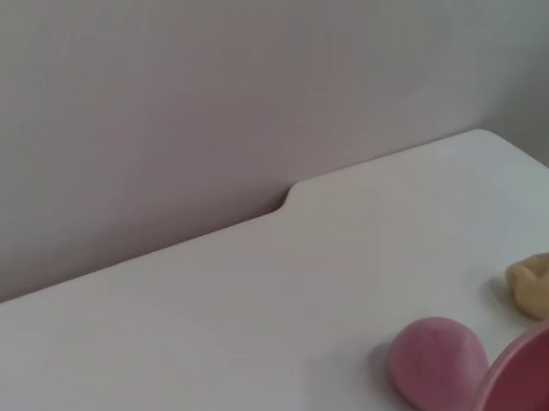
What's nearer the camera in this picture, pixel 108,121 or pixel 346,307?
pixel 108,121
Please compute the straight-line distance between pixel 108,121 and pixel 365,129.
about 11.7 inches
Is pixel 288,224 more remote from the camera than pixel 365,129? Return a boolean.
false
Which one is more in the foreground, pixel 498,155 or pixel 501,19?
pixel 501,19
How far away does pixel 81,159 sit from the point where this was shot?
about 14.9 inches
